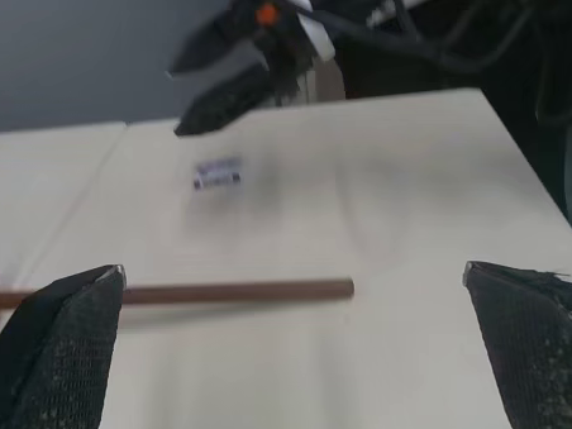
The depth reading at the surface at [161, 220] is 40 centimeters.
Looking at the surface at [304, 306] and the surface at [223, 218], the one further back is the surface at [223, 218].
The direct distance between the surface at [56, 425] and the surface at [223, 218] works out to 32 centimeters.
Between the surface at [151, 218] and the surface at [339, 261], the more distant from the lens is the surface at [151, 218].
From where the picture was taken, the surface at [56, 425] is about 7 centimeters away.
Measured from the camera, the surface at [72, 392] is 7 centimeters away.
